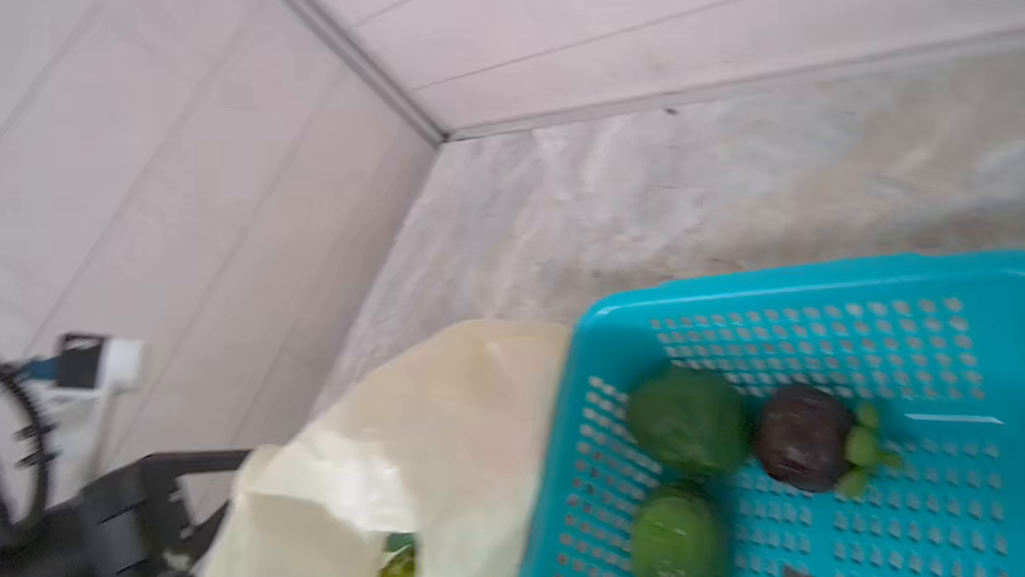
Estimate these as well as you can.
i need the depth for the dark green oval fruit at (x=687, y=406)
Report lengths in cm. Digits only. 38.0
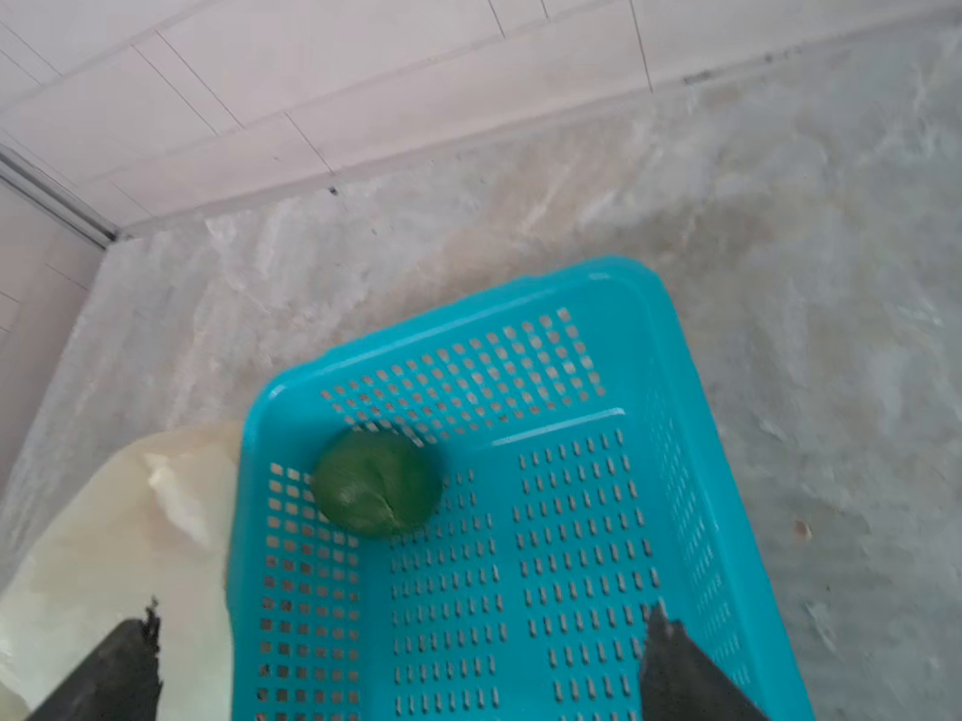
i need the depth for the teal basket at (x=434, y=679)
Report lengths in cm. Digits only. 35.8
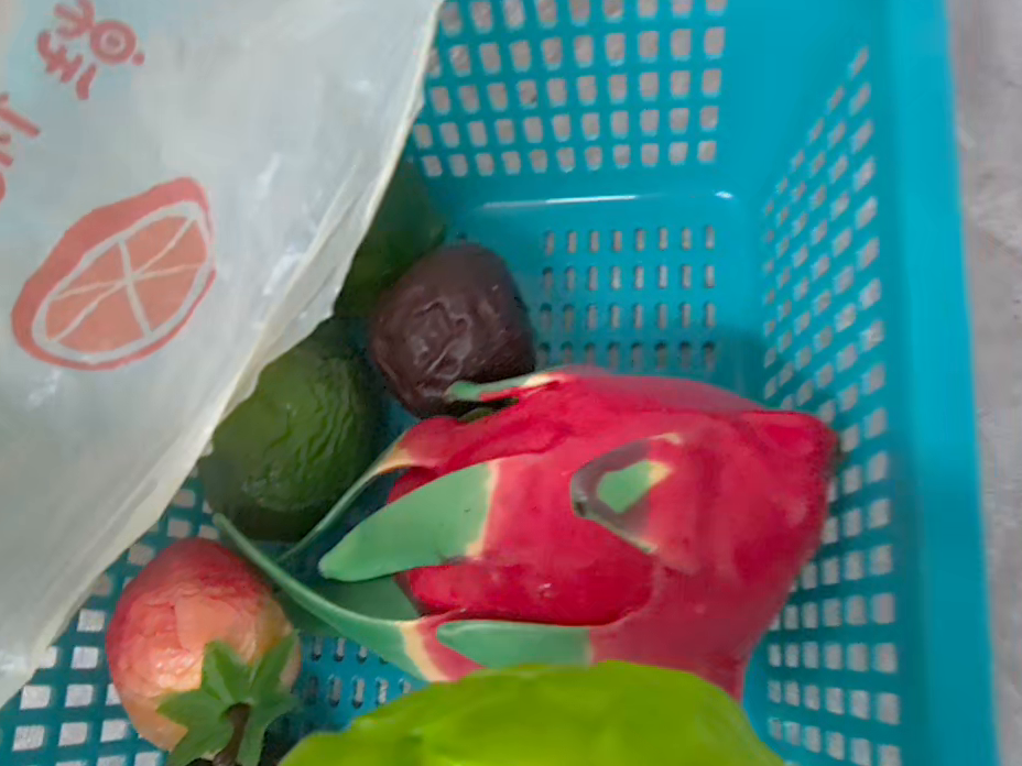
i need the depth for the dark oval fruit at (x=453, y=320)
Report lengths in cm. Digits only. 23.2
